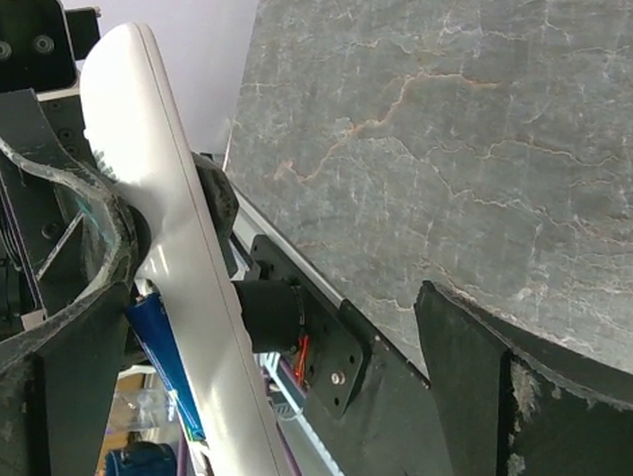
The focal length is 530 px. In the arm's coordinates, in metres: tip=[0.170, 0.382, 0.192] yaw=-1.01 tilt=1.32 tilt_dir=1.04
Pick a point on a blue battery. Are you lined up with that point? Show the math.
Blue battery: pixel (169, 372)
Spot straight below the gripper: (271, 294)
Offset right in the image ≈ -0.012 m
Offset up in the image ≈ -0.021 m
Image right, in the arm's axes = (cos(yaw), sin(yaw)) = (cos(-1.01), sin(-1.01)) = (0.532, -0.847)
Image up, in the arm's axes = (-sin(yaw), cos(yaw)) = (0.847, 0.532)
Move = offset right × image right + offset up × image up = -0.012 × (0.532, -0.847) + (-0.021) × (0.847, 0.532) = (-0.024, -0.001) m
Goal = tip + move = (0.170, 0.382) + (-0.024, -0.001) = (0.146, 0.381) m
Distance to move = √((-0.024)² + (-0.001)²) = 0.024 m
Lined up (within 0.02 m)? 0.024 ≥ 0.02, so no
